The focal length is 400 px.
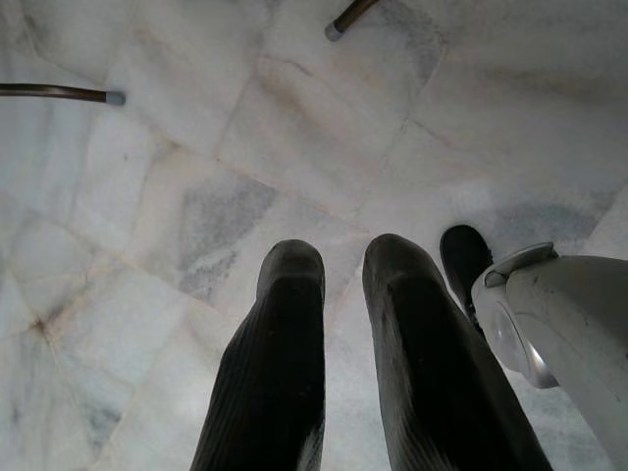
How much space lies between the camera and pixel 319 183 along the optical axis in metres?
0.684

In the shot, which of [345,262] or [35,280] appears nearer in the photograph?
[345,262]

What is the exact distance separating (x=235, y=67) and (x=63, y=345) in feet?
2.256

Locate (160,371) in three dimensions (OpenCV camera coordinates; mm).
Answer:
(-311, 273, 797)

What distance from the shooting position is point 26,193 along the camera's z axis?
2.830 feet

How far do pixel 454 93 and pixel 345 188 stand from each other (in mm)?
227

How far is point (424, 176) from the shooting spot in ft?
2.106

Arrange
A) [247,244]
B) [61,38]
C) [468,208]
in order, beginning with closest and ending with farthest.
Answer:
[468,208] < [247,244] < [61,38]

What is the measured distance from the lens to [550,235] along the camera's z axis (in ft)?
1.991

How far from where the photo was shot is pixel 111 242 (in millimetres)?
809

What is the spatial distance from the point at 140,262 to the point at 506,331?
0.692 meters

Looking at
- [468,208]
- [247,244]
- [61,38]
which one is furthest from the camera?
[61,38]

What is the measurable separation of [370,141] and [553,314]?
492 mm

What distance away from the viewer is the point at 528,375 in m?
0.277

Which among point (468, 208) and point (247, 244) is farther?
point (247, 244)

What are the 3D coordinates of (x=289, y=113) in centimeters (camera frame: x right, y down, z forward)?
(-4.5, -21.0, 69.1)

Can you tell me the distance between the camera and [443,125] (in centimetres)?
63.2

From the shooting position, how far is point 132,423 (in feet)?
2.709

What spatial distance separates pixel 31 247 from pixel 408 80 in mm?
843

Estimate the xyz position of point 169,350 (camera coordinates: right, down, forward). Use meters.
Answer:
(-0.289, 0.229, 0.788)

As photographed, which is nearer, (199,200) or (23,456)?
(199,200)

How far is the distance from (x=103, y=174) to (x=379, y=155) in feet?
1.816

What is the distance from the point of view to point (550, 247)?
288 millimetres
